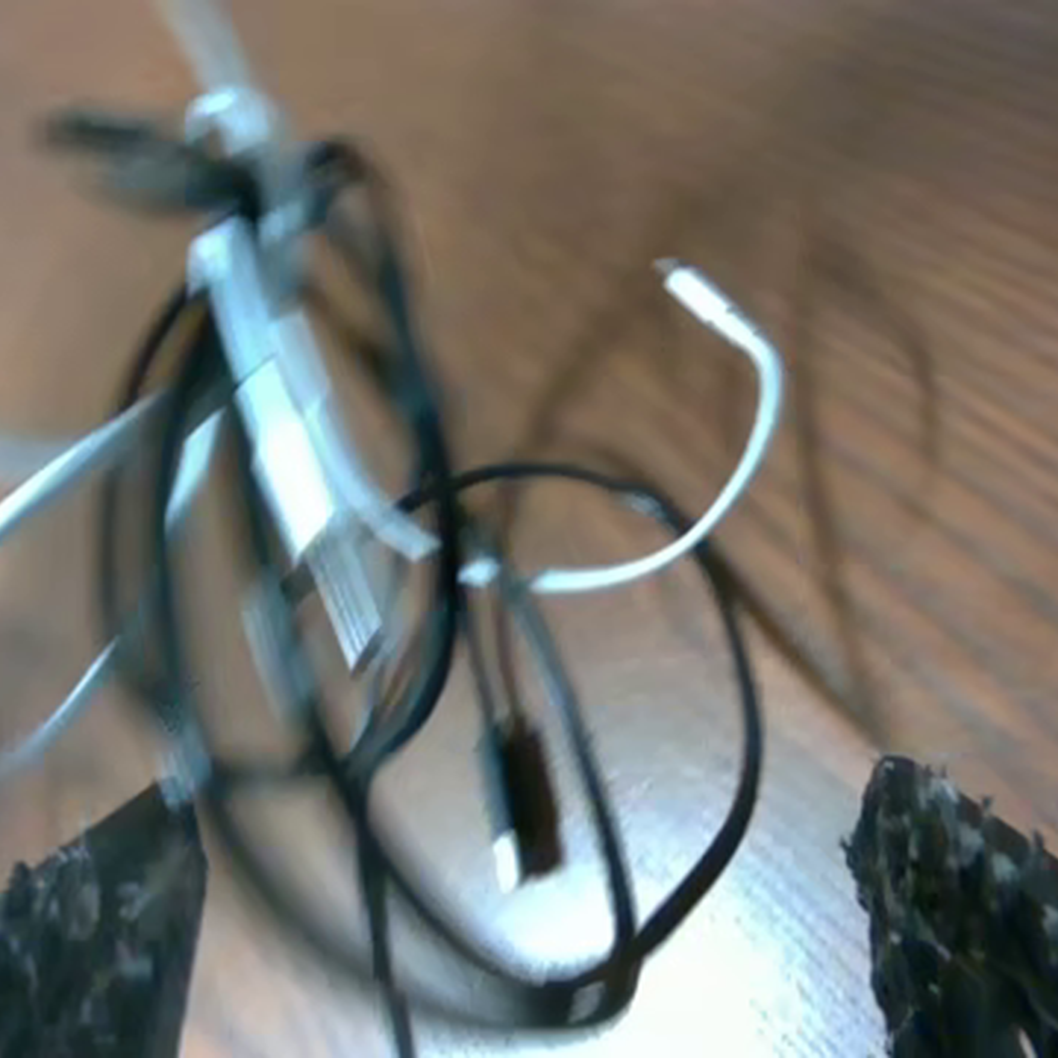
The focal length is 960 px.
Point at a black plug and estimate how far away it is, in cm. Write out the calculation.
Pixel: (524, 806)
Opposite edges: (511, 718), (532, 876)
Size in the image = √((532 - 511)² + (876 - 718)²) = 159 px
Actual size ≈ 4.4 cm
Depth = focal length × actual size / size in the image = 960 × 4.4 / 159 = 26.6 cm
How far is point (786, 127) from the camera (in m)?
0.277
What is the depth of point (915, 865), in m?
0.080
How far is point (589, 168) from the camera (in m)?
0.314
